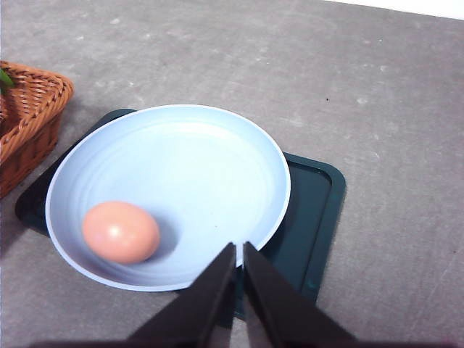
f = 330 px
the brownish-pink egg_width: 5.3 cm
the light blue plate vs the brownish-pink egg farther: The light blue plate
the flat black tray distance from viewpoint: 29.2 cm
